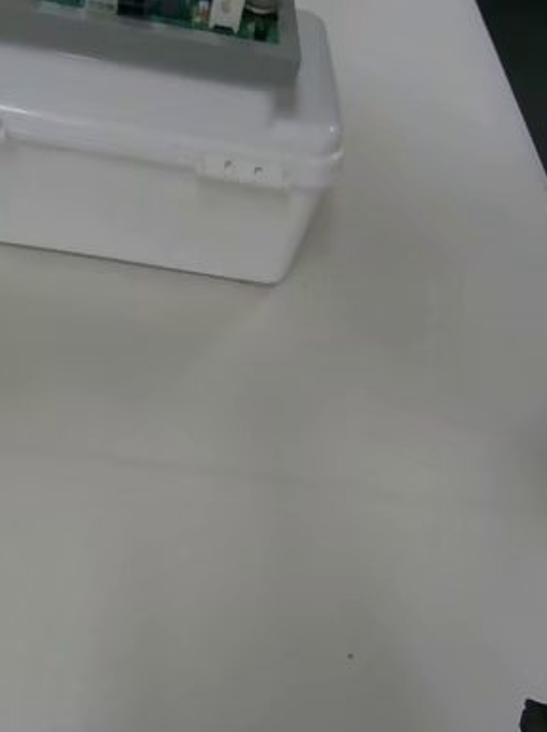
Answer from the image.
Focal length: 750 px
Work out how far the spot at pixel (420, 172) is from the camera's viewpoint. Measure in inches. About 23.2 in from the camera.
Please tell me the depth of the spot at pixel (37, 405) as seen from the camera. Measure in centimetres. Roughly 36.5 cm.
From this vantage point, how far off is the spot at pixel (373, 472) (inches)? About 15.6 in from the camera.
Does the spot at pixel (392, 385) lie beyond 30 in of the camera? Nope
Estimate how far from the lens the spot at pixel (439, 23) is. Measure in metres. Roughly 0.778 m.
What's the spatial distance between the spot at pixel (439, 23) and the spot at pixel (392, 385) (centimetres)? Estimated: 50.1 cm.
